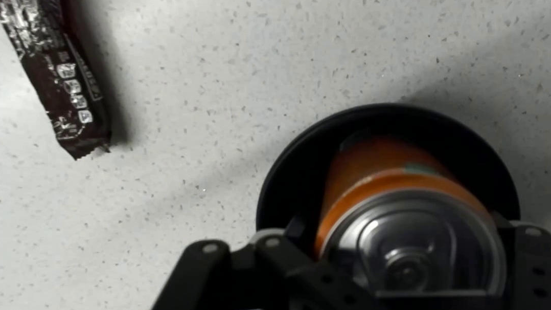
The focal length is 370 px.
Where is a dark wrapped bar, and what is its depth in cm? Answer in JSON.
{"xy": [59, 82], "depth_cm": 20.2}
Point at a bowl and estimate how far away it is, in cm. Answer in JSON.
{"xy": [288, 179], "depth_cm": 18.7}
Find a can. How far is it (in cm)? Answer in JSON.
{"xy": [395, 179], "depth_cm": 12.0}
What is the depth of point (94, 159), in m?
0.241
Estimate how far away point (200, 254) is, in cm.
11.1
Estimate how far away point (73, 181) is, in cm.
24.8
